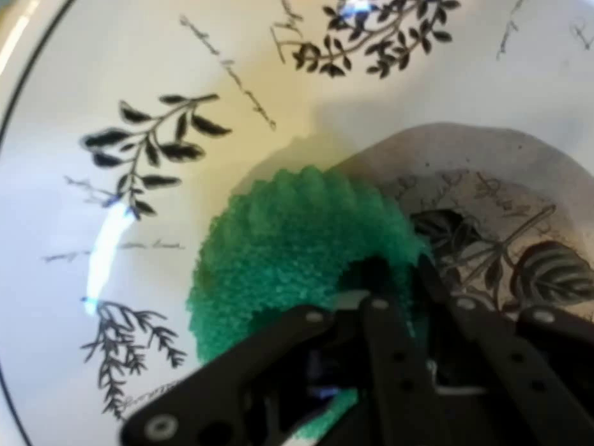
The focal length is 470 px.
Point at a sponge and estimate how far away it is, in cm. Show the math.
Pixel: (313, 221)
Endpoints: (193, 280), (408, 221)
Size in the image = sqrt((408 - 193)^2 + (280 - 221)^2) = 223 px
Actual size: about 7.5 cm
Distance = focal length * actual size / size in the image = 470 * 7.5 / 223 = 15.8 cm
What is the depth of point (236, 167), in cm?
18.4
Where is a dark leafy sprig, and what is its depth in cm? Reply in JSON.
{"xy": [131, 146], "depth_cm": 16.9}
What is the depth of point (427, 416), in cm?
7.8
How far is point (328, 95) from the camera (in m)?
0.17
